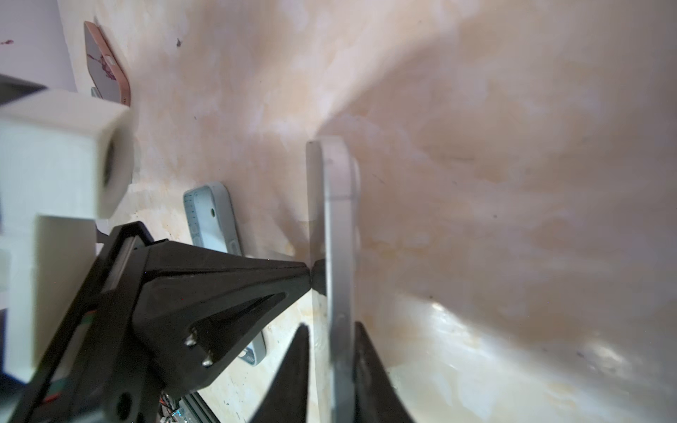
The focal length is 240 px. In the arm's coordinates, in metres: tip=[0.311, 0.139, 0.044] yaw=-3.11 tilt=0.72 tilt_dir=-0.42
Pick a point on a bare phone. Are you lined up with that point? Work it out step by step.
Bare phone: at (109, 78)
Spot straight below the gripper: (373, 299)
Offset right in the picture ~ -0.389 m
Offset up in the picture ~ 0.163 m
Picture right, in the arm's axes = (cos(yaw), sin(yaw)) = (cos(-3.11), sin(-3.11)) = (-1.000, -0.032)
Picture up, in the arm's axes = (-sin(yaw), cos(yaw)) = (0.032, -1.000)
Move = offset right * picture right + offset up * picture up = -0.389 * (-1.000, -0.032) + 0.163 * (0.032, -1.000) = (0.394, -0.151) m
New position = tip + move = (0.311, 0.139) + (0.394, -0.151) = (0.705, -0.012) m
Length of the move = sqrt(0.394**2 + (-0.151)**2) = 0.422 m
Lined up (within 0.02 m)? 0.422 >= 0.02, so no
